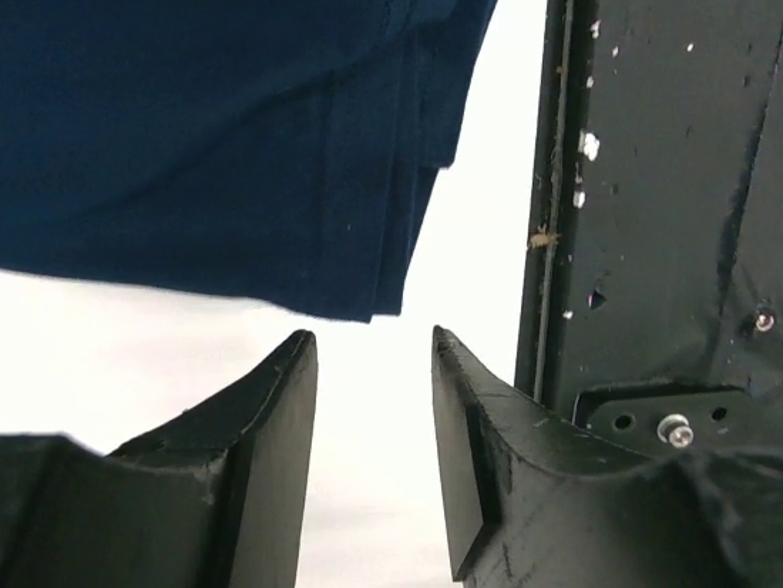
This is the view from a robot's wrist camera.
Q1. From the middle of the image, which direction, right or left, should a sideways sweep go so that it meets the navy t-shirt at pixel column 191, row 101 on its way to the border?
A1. left

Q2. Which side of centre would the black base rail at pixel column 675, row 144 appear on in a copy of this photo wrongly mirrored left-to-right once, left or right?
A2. left

